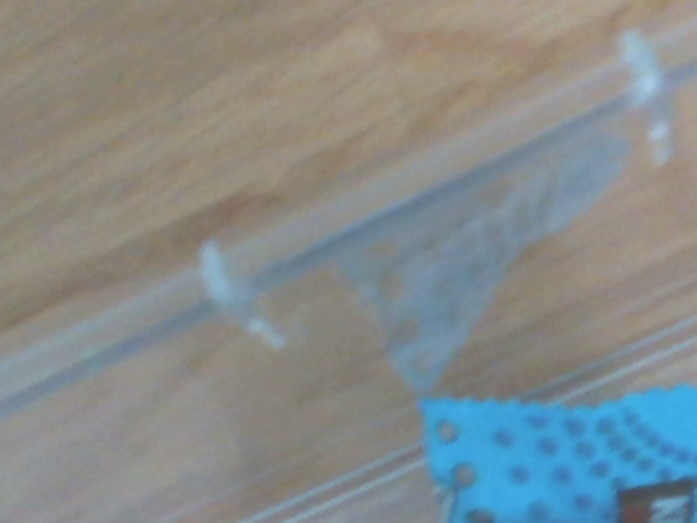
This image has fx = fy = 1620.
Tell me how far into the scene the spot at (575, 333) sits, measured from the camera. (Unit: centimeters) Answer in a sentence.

The distance from the camera to the spot at (575, 333) comes out to 22.5 centimeters.

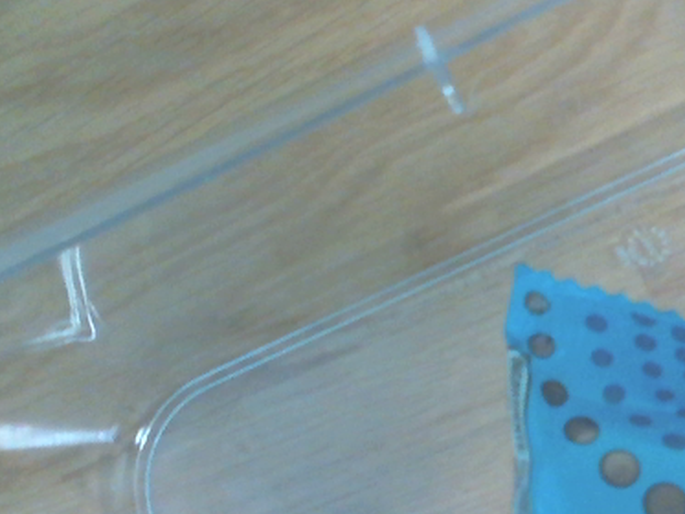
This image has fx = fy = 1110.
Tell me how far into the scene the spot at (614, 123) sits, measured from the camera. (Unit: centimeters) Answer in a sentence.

The distance from the camera to the spot at (614, 123) comes out to 23.0 centimeters.

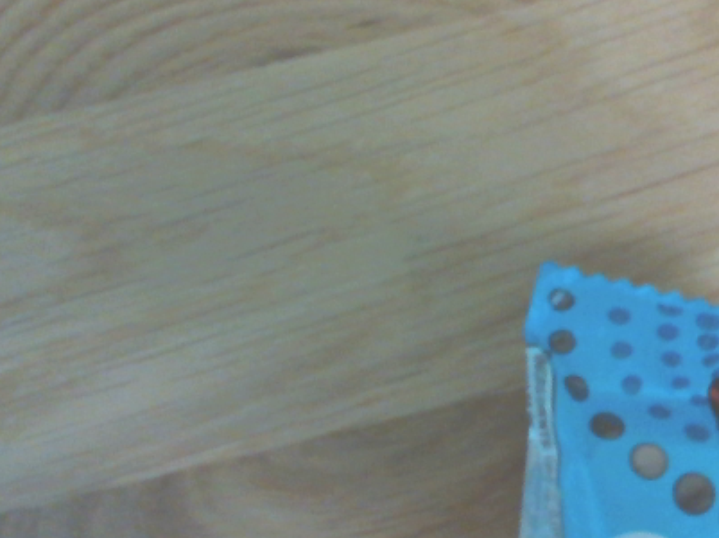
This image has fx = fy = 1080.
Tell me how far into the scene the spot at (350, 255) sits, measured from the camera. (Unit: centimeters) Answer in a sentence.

The distance from the camera to the spot at (350, 255) comes out to 15.5 centimeters.

